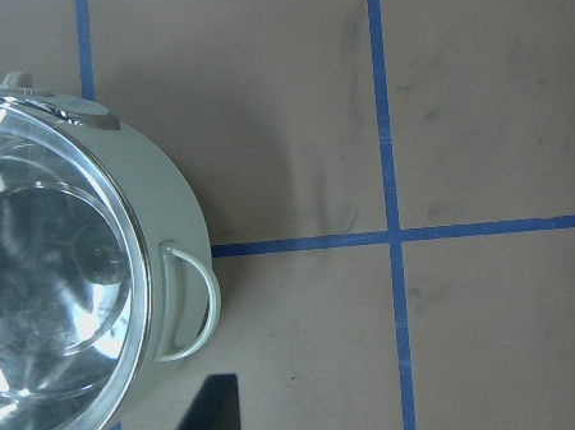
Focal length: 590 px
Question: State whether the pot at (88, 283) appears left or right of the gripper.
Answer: left

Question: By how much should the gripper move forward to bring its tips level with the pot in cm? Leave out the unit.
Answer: 28.4

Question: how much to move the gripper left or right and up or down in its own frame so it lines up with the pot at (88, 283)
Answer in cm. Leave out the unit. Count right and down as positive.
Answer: -22.7, 5.8

